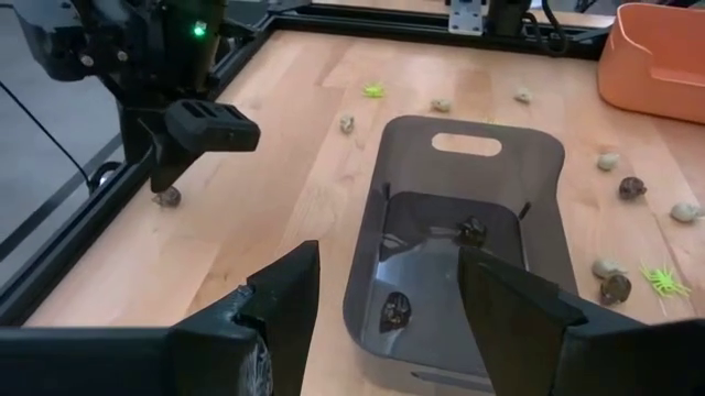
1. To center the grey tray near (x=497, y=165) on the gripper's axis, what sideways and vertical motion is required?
Right by 11.3cm; down by 2.1cm.
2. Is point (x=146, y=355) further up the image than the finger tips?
No.
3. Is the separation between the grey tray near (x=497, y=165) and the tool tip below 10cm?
No.
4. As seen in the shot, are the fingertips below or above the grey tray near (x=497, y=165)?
Below.
